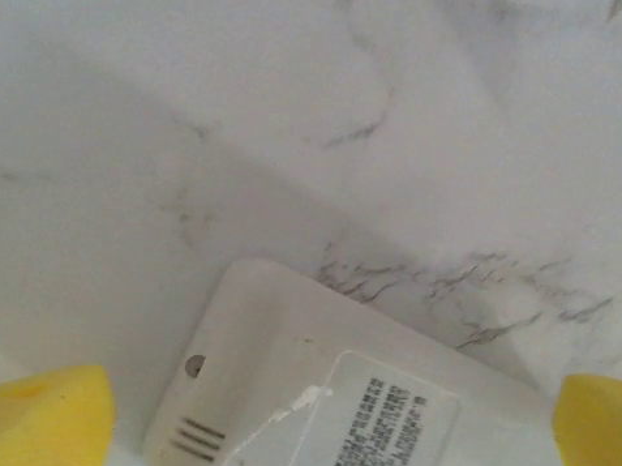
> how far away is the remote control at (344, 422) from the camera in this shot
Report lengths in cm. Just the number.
11.5
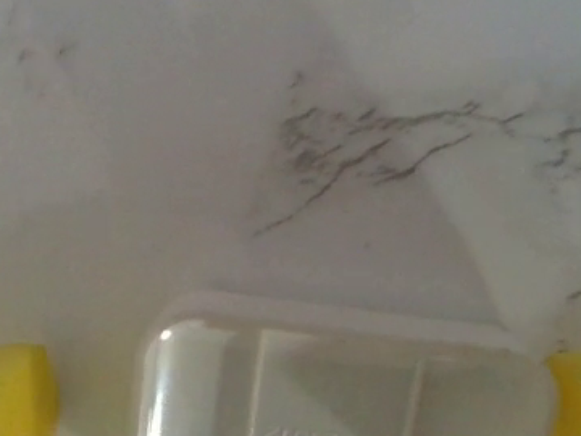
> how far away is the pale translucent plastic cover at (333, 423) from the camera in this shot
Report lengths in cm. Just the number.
9.7
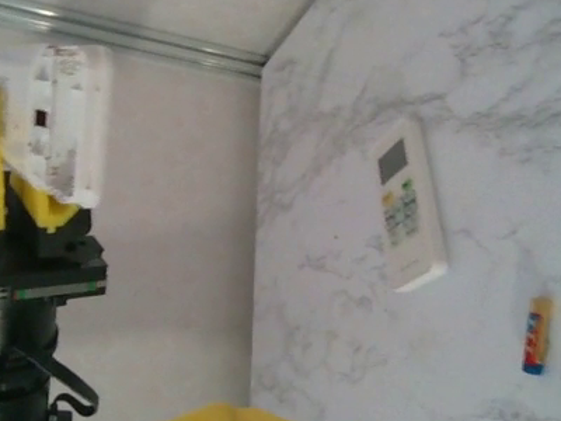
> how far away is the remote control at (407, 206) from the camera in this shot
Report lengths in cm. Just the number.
42.9
